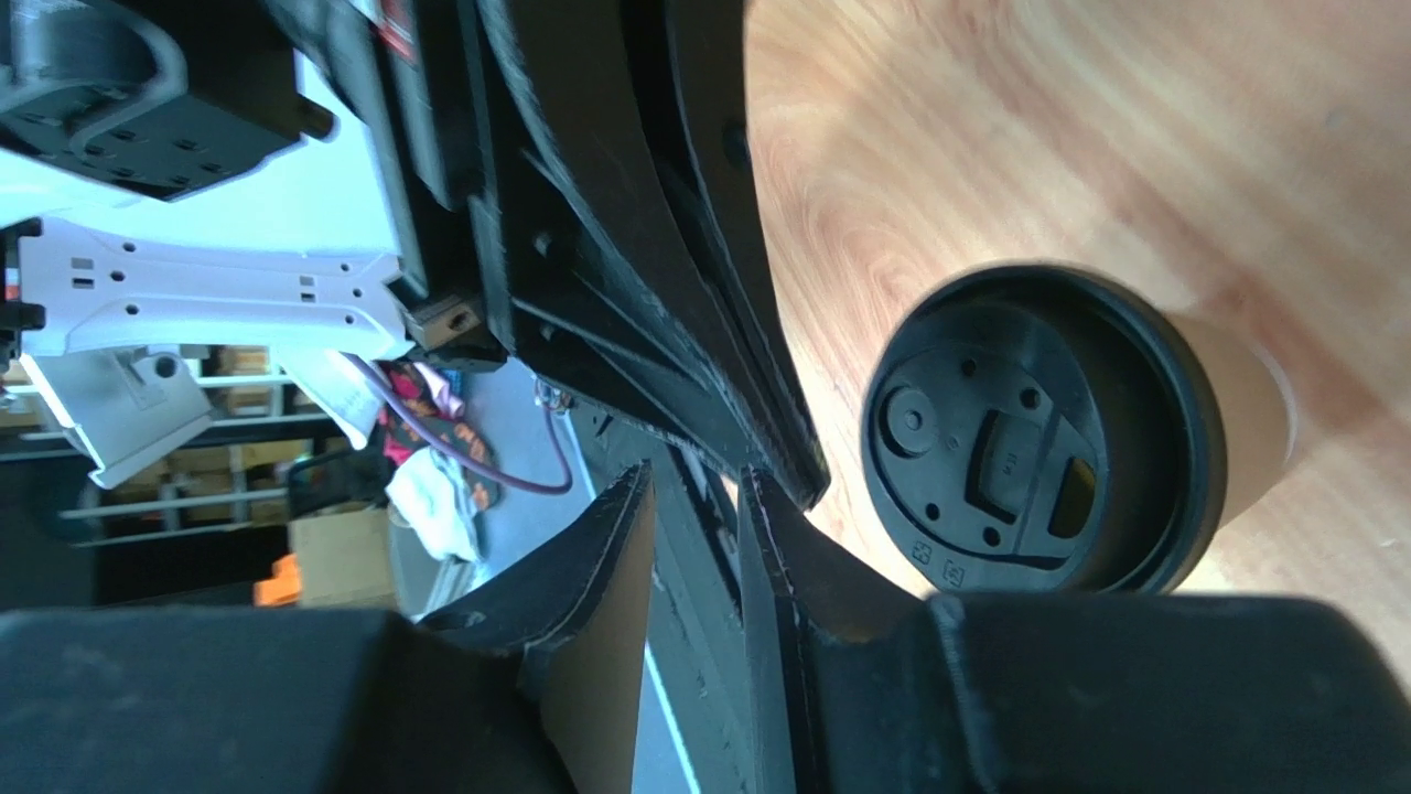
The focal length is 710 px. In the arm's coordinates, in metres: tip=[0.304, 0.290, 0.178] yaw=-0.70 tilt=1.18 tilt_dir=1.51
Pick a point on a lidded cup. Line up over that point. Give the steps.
Lidded cup: pixel (1043, 432)
Where the gripper would land: (905, 451)
Offset right in the picture ≈ 0.039 m
Offset up in the picture ≈ 0.008 m
Picture right, in the arm's axes = (cos(yaw), sin(yaw)) = (cos(-0.70), sin(-0.70)) = (0.765, -0.644)
Picture up, in the arm's axes = (-sin(yaw), cos(yaw)) = (0.644, 0.765)
Move = offset right × picture right + offset up × picture up = 0.039 × (0.765, -0.644) + 0.008 × (0.644, 0.765) = (0.035, -0.019) m
New position = tip + move = (0.304, 0.290) + (0.035, -0.019) = (0.339, 0.271) m
Distance to move = √(0.035² + (-0.019)²) = 0.040 m
Lined up already (within 0.02 m)? 0.040 ≥ 0.02, so no
